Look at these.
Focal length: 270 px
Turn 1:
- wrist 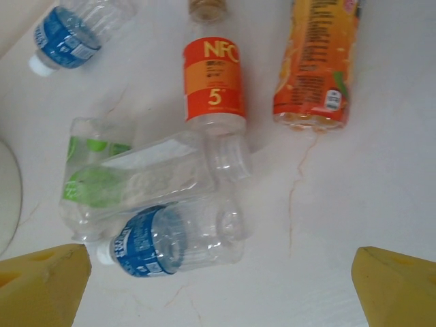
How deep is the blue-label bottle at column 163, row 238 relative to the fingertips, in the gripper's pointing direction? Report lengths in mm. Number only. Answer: 126
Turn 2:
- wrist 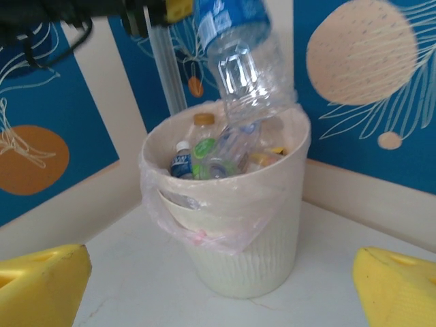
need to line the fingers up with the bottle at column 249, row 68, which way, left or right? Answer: right
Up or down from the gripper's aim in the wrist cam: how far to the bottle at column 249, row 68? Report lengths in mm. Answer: up: 41
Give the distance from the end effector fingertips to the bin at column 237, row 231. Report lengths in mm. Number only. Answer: 275
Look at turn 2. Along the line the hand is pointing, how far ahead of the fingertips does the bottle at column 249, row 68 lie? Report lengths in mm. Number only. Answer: 182
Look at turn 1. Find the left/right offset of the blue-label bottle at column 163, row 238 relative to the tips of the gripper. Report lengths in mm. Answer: left: 53
